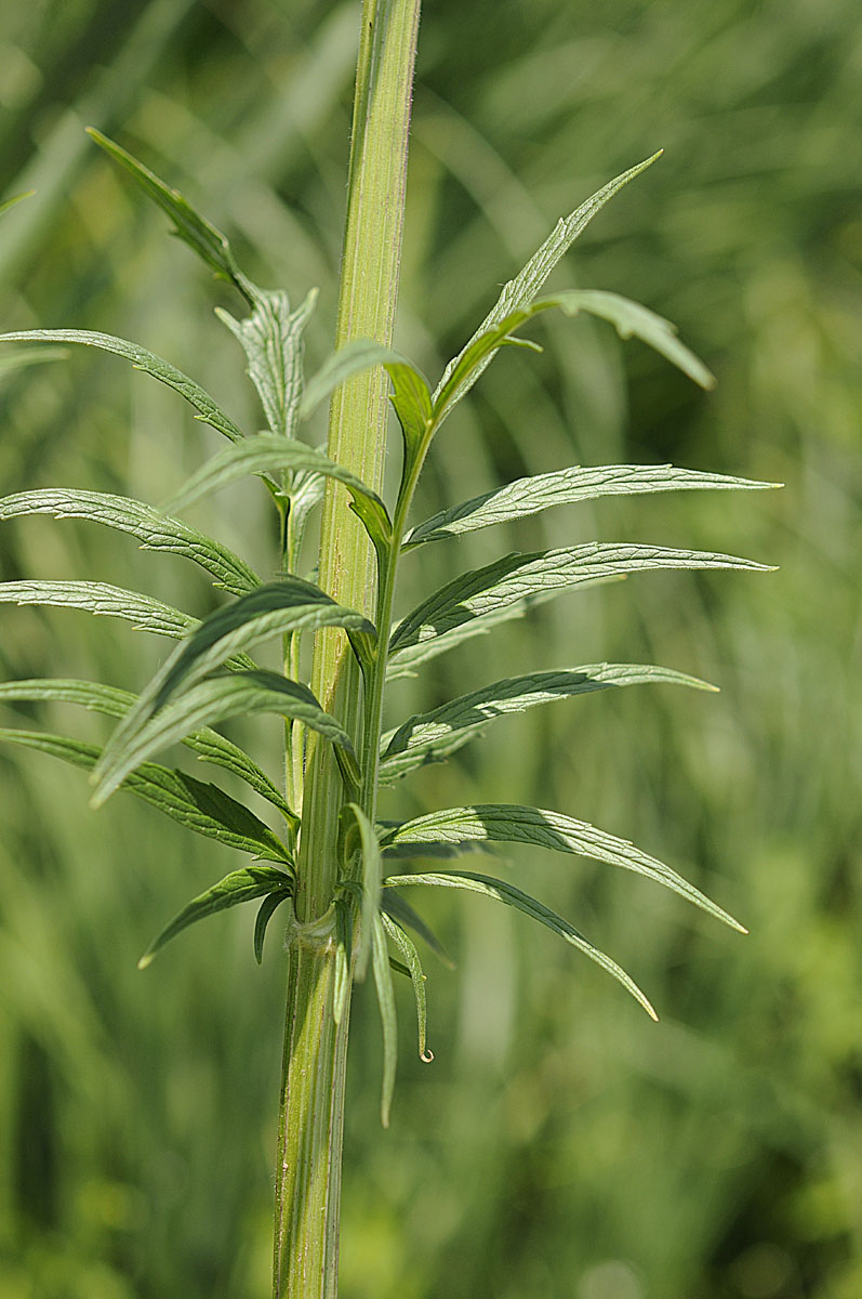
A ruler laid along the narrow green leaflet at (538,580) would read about 2.4 inches.
